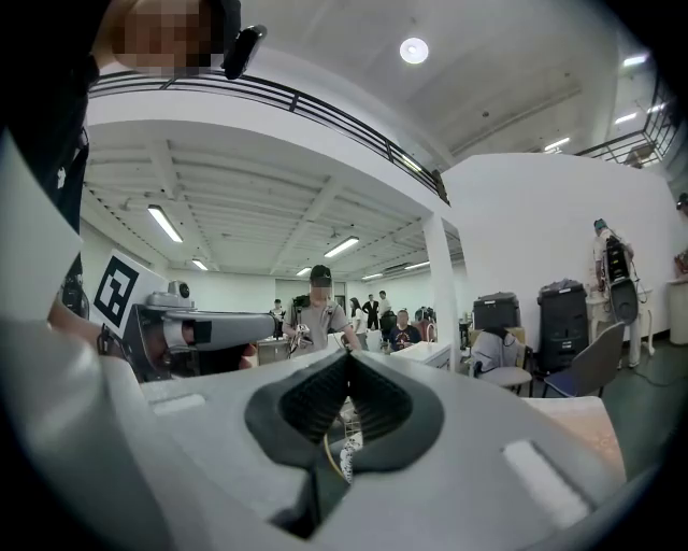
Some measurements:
need distance point <331, 250> to point <443, 246>
[metres]

2.12 metres

Along the viewing direction, how far away is point <462, 280>? [metres]

4.40 metres

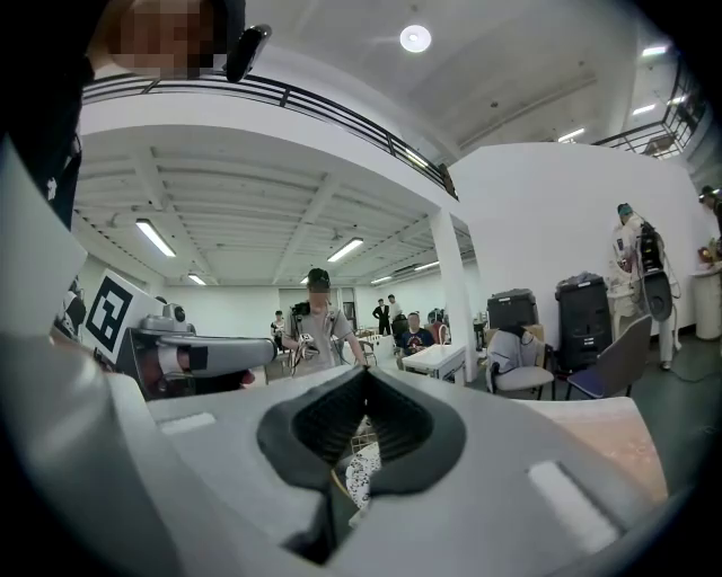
need distance point <467, 302> to point <413, 152>
[metres]

2.65 metres

Along the viewing direction, how far away is point <467, 302>? [metres]

1.99 metres

